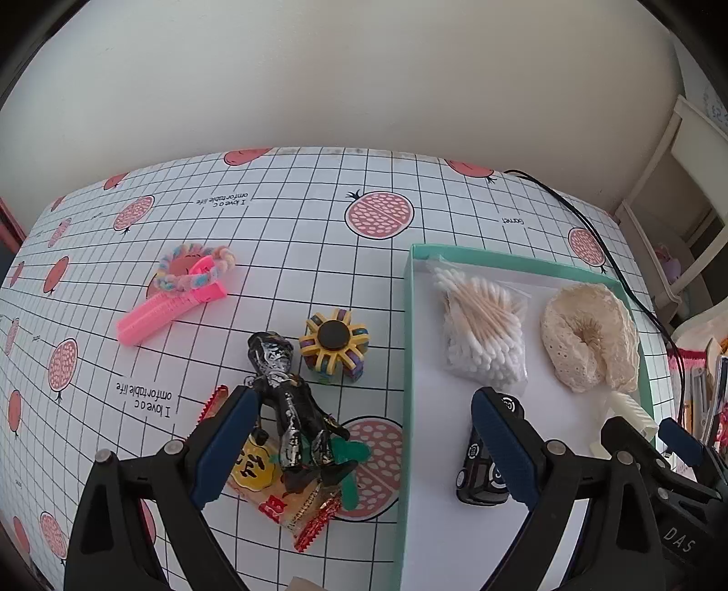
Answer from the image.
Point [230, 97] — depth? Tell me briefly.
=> The z-distance from the camera to point [230, 97] is 24.8 cm.
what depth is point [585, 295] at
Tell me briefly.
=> The range from the camera to point [585, 295] is 16.8 cm.
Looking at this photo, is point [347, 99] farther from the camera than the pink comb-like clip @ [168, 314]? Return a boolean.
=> true
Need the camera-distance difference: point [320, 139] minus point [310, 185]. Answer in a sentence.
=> Compared with point [310, 185], point [320, 139] is farther from the lens by 6.2 cm.
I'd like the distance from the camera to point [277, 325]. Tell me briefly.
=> The depth at point [277, 325] is 18.2 cm.
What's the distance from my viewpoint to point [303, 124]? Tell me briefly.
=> Point [303, 124] is at a depth of 29.4 cm.
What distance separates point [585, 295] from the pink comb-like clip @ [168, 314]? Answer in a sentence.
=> The segment joining point [585, 295] and the pink comb-like clip @ [168, 314] has a length of 31.6 cm.
